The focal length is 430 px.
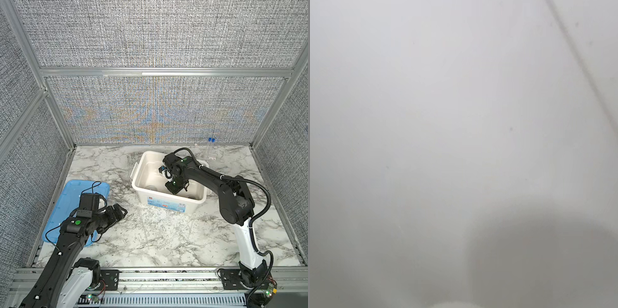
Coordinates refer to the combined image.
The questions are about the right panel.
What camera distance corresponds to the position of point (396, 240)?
0.355 feet

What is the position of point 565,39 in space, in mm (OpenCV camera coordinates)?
(23, -24, 101)

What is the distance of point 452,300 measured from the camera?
111 millimetres

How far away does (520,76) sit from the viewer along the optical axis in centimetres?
10.2

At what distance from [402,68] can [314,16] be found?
0.84 inches

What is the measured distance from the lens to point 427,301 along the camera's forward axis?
0.111m

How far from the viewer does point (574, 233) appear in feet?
0.358

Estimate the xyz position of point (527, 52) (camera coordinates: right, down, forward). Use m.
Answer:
(0.014, -0.021, 0.101)

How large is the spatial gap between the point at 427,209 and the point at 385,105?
26 mm

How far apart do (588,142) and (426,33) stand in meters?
0.045

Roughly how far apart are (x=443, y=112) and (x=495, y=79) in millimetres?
14

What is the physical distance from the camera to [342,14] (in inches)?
3.89

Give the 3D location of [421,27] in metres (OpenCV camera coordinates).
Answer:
(-0.010, -0.026, 0.100)

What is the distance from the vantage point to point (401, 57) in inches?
3.96

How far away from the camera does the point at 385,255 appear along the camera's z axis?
0.109 metres

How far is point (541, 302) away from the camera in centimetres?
11.2
